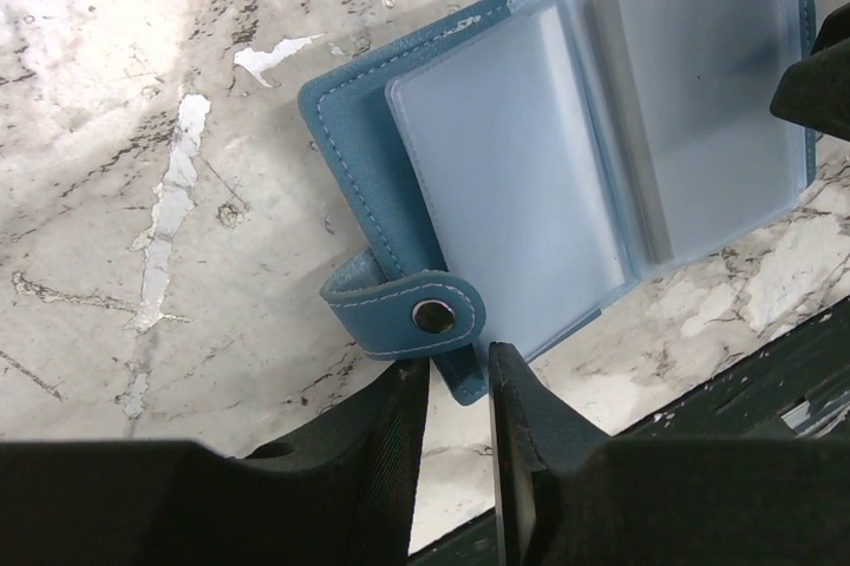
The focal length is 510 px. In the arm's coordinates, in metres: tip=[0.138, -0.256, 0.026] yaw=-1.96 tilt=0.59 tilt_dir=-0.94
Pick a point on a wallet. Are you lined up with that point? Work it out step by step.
Wallet: pixel (557, 147)
Spot straight below the gripper: (459, 353)
Error right in the picture ≈ 0.031 m
Error up in the picture ≈ 0.056 m
Picture right, in the arm's axes = (cos(yaw), sin(yaw)) = (cos(-1.96), sin(-1.96)) = (-0.379, -0.925)
Picture up, in the arm's axes = (-sin(yaw), cos(yaw)) = (0.925, -0.379)
Move = error right × picture right + error up × picture up = 0.031 × (-0.379, -0.925) + 0.056 × (0.925, -0.379) = (0.040, -0.050) m
Target = tip + move = (0.138, -0.256) + (0.040, -0.050) = (0.178, -0.306) m
Distance to move = √(0.040² + (-0.050)²) = 0.064 m
Lined up (within 0.02 m)? 0.064 ≥ 0.02, so no
